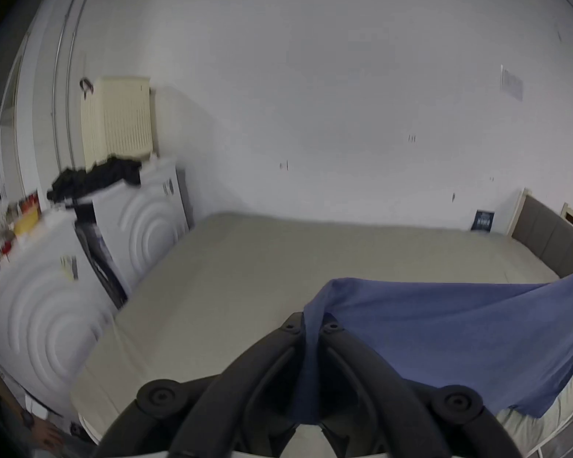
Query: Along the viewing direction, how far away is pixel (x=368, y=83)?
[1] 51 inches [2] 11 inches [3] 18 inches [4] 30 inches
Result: 4
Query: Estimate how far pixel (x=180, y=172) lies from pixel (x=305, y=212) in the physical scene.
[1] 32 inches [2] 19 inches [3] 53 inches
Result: 1
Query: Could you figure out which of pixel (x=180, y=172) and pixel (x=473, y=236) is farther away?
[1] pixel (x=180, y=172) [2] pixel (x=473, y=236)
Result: 1
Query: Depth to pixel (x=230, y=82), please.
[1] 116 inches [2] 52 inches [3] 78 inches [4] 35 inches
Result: 4
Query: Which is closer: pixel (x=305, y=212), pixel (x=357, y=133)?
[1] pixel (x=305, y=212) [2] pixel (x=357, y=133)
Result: 2
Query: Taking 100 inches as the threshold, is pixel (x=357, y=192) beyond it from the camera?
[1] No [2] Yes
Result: 1
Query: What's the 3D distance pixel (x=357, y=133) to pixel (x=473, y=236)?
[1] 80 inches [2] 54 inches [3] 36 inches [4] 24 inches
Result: 3
